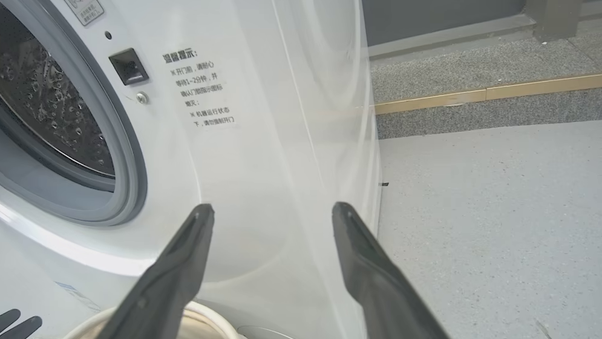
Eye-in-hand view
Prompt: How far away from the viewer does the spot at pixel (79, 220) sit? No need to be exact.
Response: Estimated at 0.37 m.

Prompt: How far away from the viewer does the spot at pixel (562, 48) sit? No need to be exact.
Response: Estimated at 0.80 m.

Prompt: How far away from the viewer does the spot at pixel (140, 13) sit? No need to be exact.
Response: Estimated at 0.15 m.

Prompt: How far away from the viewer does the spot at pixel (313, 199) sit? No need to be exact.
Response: Estimated at 0.24 m.

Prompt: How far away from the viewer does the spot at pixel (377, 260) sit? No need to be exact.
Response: Estimated at 0.08 m.

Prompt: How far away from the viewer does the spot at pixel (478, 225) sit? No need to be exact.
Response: Estimated at 0.60 m.

